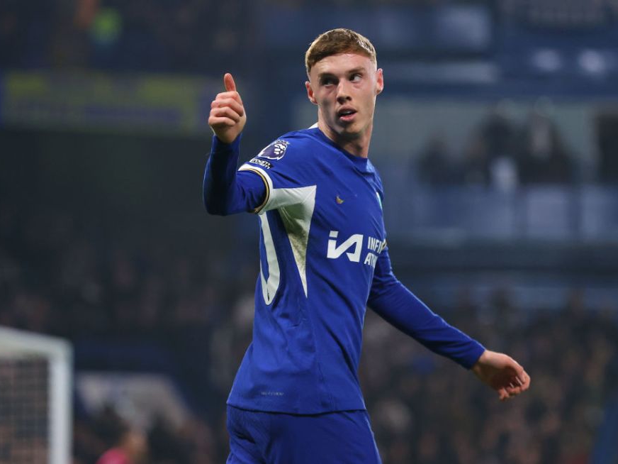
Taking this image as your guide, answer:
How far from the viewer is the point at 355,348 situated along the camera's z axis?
19.3 feet

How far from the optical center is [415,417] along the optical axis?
2380 centimetres

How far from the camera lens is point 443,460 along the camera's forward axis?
2230cm

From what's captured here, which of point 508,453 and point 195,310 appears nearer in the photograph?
point 508,453

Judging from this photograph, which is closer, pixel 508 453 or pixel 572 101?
pixel 508 453

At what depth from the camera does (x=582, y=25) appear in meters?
35.2

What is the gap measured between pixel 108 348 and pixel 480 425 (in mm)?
5584

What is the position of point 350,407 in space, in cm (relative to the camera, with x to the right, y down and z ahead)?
(11, 46, 572)

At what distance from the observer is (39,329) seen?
26113 millimetres

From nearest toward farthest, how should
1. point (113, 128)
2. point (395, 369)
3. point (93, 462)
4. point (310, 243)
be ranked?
1. point (310, 243)
2. point (93, 462)
3. point (395, 369)
4. point (113, 128)

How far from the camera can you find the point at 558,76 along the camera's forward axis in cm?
3509

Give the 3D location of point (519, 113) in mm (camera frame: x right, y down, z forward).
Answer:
(3338, -1879, 34465)

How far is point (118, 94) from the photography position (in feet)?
102

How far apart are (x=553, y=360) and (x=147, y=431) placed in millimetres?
5346

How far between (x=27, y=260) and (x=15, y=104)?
240 cm

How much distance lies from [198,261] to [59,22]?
438 cm

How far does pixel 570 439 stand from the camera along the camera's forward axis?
22.4 m

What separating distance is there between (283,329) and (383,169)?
91.8 ft

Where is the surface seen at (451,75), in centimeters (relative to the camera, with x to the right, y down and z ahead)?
(233, -255, 3559)

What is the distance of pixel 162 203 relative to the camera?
1309 inches

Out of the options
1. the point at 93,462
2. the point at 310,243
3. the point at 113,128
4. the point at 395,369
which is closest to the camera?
the point at 310,243

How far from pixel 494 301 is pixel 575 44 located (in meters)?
8.01
